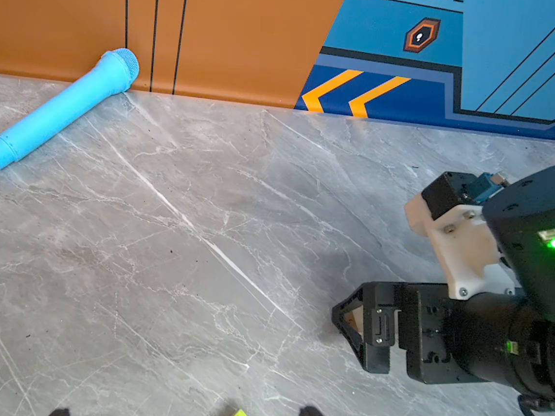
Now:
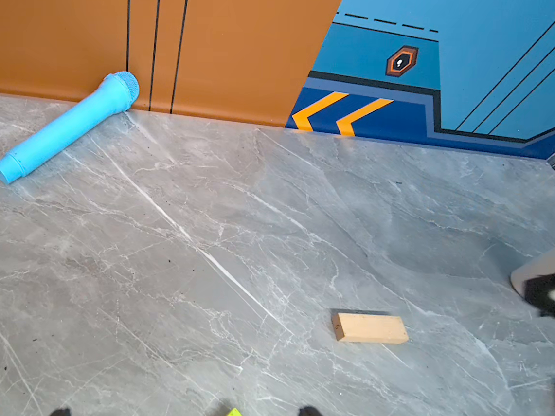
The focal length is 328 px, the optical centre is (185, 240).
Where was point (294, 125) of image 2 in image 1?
[303, 106]
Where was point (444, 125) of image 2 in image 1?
[464, 105]
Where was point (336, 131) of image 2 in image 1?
[348, 112]
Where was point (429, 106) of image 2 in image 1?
[449, 85]
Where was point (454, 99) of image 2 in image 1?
[476, 76]
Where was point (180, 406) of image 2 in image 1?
[182, 406]
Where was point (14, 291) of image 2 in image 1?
[6, 284]
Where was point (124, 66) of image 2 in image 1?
[123, 43]
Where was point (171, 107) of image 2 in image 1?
[173, 87]
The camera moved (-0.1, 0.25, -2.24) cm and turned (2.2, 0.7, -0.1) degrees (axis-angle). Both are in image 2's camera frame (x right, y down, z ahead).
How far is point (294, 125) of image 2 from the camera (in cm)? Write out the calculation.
Match in image 1: (303, 106)
Lens distortion: small, but non-square pixels can throw off triangulation
Estimated depth ≈ 57.7 cm
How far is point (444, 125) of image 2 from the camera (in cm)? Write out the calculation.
Match in image 1: (464, 105)
Lens distortion: small, but non-square pixels can throw off triangulation
Estimated depth ≈ 59.5 cm
